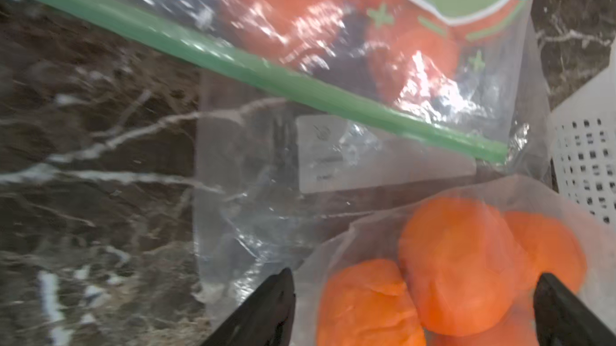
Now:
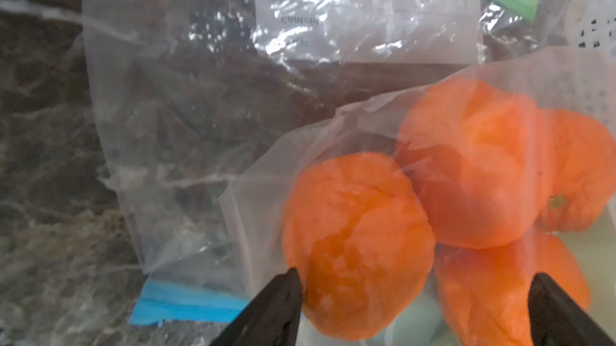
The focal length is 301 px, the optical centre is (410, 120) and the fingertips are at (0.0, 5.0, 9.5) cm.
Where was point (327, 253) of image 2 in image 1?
out of view
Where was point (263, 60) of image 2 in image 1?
[304, 193]
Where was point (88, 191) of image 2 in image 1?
[185, 303]
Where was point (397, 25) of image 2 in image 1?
[404, 155]
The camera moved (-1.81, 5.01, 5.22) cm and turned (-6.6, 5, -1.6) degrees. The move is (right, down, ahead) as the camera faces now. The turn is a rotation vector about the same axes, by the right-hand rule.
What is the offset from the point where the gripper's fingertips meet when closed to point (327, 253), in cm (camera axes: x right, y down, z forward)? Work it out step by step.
Match in image 1: out of view, so can't triangulate
Depth by eye ≈ 10.0 cm
Right of the camera ≈ -2.7 cm
Down from the camera ≈ 4.1 cm
Offset = (right, down, depth) - fingertips = (-2.7, 4.1, 10.0) - (0.0, 5.0, 9.5) = (-2.7, -0.9, 0.5) cm
Is that point where the fingertips would close? maybe
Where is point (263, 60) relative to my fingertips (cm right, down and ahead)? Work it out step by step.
Match in image 1: (304, 193)
Lens distortion: small, but non-square pixels can throw off triangulation
Depth by eye ≈ 15.2 cm
Right of the camera = (x - centre x) · depth / focal length = (263 - 410) · 15.2 / 301 = -7.4 cm
Down from the camera = (y - centre y) · depth / focal length = (60 - 120) · 15.2 / 301 = -3.0 cm
Offset = (right, down, depth) - fingertips = (-7.4, -3.0, 15.2) - (0.0, 5.0, 9.5) = (-7.4, -8.0, 5.7) cm
Is that point where the fingertips would close? no
